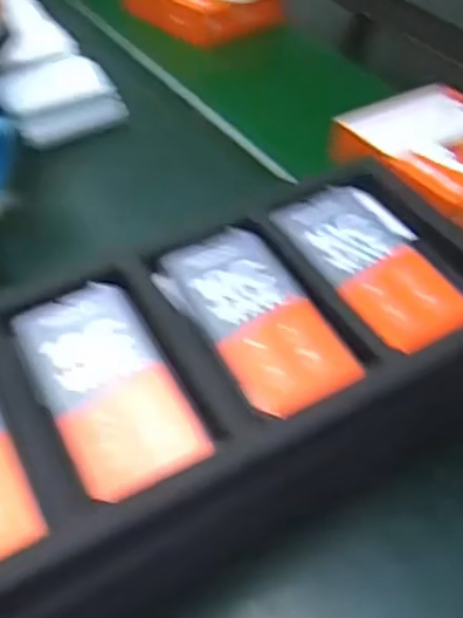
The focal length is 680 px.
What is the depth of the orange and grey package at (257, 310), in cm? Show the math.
Opposite edges: (194, 242), (320, 401)
Real size ≈ 15.1 cm
Size in the image = √((320 - 194)² + (401 - 242)²) = 203 px
Depth = focal length · real size / size in the image = 680 · 15.1 / 203 = 50.6 cm
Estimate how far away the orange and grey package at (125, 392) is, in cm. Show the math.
Opposite edges: (67, 294), (158, 482)
Real size ≈ 14.4 cm
Size in the image = √((158 - 67)² + (482 - 294)²) = 209 px
Depth = focal length · real size / size in the image = 680 · 14.4 / 209 = 46.9 cm
